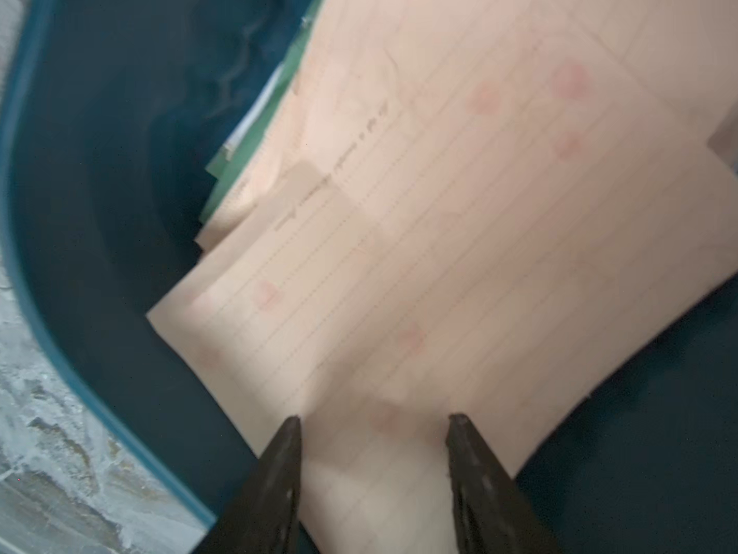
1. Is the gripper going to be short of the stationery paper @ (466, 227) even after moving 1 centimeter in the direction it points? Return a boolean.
True
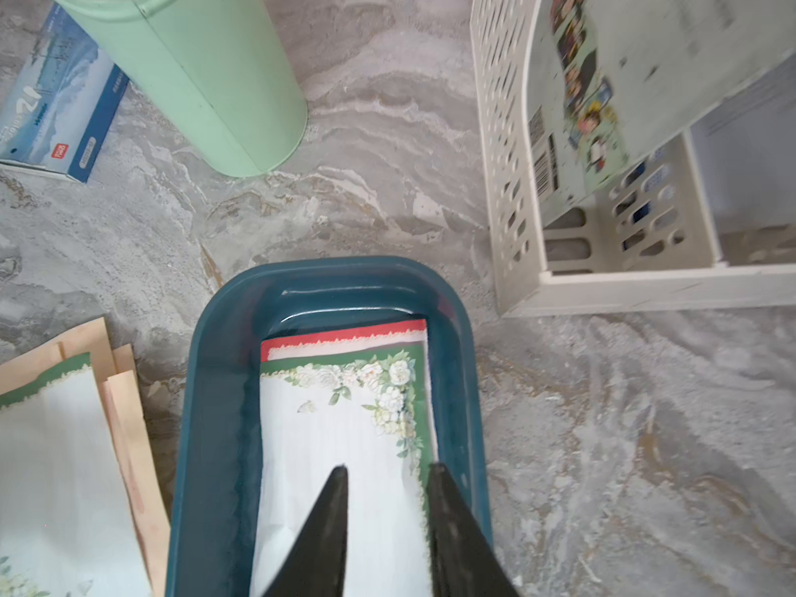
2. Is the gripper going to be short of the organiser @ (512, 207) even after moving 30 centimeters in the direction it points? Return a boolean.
False
